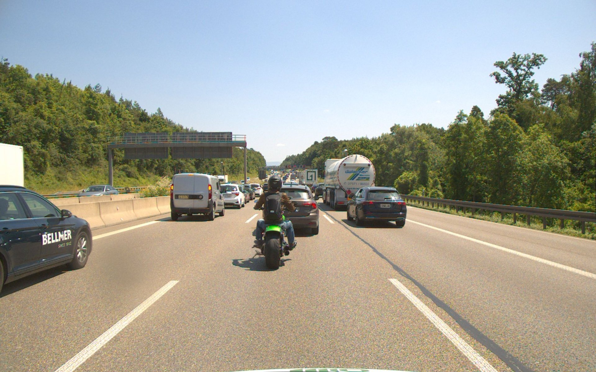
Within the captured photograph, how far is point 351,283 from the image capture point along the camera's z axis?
25.7 ft

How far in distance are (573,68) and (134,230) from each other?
4958 cm

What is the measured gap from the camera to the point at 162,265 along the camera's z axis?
932 cm

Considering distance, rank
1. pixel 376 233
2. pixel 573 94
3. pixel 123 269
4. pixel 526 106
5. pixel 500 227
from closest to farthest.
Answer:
pixel 123 269, pixel 376 233, pixel 500 227, pixel 573 94, pixel 526 106

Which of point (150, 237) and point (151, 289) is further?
point (150, 237)

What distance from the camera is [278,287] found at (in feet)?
24.4

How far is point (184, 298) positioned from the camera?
6.75m

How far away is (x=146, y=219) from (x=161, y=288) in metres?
14.7

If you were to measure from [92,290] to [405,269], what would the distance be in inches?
206

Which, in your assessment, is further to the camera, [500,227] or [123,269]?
[500,227]

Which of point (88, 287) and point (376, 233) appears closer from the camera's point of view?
point (88, 287)

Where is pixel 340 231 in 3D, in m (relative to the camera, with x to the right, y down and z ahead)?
(1.23, 1.53, 16.48)

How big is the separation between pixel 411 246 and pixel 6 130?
6382cm

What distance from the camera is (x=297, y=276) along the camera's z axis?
8.31m

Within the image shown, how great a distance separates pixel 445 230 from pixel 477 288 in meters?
10.2

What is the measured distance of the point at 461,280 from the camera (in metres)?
8.22

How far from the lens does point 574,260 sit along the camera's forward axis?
10.5m

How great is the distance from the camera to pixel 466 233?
16718mm

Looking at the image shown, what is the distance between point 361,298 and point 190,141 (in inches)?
2960

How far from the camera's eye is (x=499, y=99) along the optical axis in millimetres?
69416

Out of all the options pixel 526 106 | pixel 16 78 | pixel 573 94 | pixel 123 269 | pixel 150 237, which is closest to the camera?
pixel 123 269

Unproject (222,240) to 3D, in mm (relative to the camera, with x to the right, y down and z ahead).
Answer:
(-2170, 1473, 13507)

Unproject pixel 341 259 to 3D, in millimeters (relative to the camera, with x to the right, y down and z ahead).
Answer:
(782, 1490, 10192)
